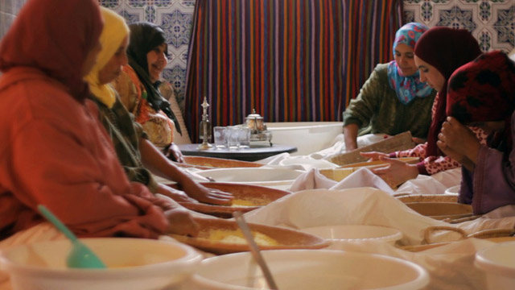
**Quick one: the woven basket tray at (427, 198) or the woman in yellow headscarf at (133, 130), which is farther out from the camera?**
the woven basket tray

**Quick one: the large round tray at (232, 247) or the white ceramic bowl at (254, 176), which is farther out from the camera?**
the white ceramic bowl

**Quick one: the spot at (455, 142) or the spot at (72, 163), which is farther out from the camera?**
the spot at (455, 142)

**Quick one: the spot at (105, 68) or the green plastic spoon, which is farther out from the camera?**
the spot at (105, 68)

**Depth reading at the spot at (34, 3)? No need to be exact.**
258 cm

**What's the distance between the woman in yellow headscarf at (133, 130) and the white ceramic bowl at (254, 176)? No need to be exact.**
116 cm

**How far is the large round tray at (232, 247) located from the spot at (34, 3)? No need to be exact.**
83 cm

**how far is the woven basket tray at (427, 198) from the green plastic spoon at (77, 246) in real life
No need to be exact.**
223 cm

